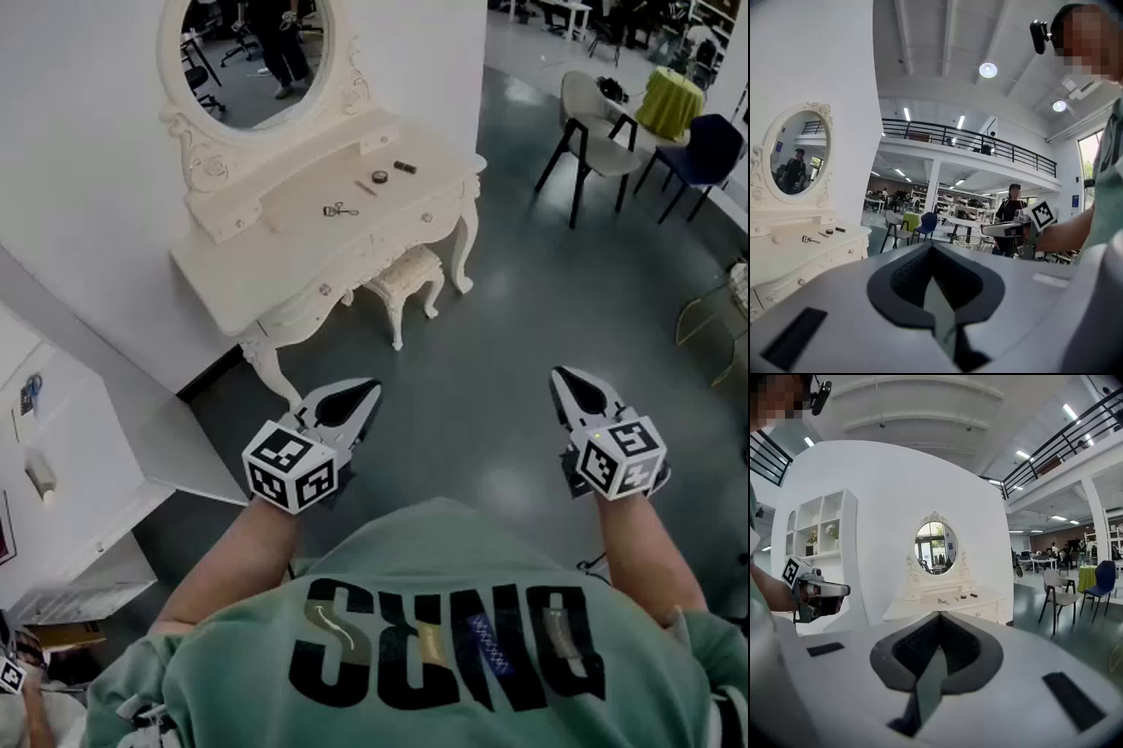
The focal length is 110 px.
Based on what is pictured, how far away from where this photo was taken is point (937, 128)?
3621 mm

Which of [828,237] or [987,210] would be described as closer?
[828,237]

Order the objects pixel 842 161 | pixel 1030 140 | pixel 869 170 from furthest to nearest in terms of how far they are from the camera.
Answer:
pixel 1030 140 → pixel 869 170 → pixel 842 161

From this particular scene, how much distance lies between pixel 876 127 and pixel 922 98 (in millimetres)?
3681

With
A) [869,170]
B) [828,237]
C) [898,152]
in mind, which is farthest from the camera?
[898,152]

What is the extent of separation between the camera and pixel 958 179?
16.923ft

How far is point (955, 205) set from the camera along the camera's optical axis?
3364 millimetres

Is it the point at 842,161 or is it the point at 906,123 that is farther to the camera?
the point at 906,123

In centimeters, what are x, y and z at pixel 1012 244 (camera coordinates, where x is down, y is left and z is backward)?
(15.3, -20.4, -25.8)

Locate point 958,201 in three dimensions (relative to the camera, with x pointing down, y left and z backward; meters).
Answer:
(0.477, -0.665, -3.480)

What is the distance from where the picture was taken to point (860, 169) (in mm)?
1167

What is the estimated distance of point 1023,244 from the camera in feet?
0.796

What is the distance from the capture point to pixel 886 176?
592.7 centimetres

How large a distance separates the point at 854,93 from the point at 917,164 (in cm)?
370.6

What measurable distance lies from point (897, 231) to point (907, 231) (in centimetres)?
21.0

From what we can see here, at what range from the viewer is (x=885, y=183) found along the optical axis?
19.330 ft

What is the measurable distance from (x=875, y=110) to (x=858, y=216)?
138.7 cm

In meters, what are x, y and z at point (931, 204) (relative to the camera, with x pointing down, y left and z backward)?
(0.526, 0.158, -3.203)

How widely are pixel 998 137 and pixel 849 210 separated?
196.76 inches

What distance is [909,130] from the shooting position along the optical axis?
3.451 meters

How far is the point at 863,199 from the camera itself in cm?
138.8

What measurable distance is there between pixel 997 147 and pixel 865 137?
4.102 meters
